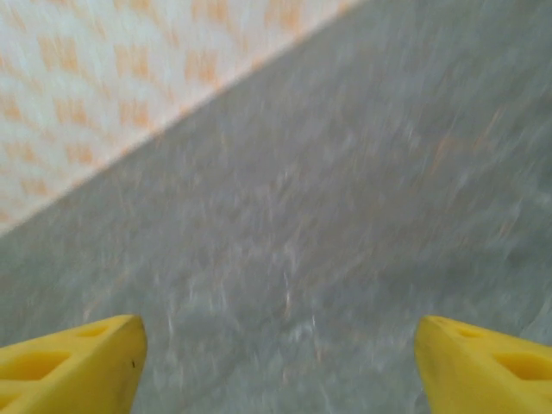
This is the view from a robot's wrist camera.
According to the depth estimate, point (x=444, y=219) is 24.4 centimeters from the camera.
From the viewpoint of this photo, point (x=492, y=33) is 29.5 centimeters away.
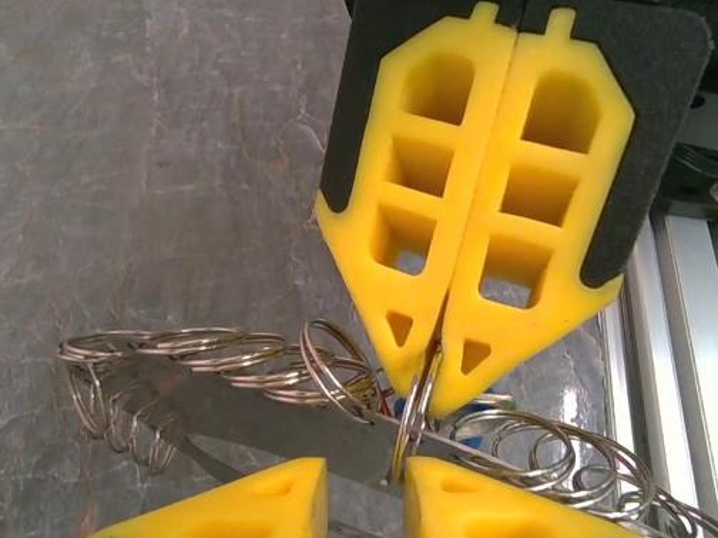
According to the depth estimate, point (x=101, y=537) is 6.6 centimeters from the camera.
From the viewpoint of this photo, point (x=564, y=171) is 8.3 centimeters away.
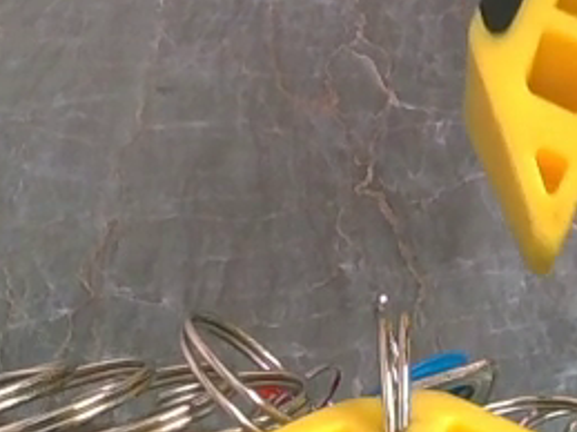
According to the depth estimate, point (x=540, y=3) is 12.6 centimeters from the camera.
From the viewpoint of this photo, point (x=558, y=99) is 13.5 centimeters away.
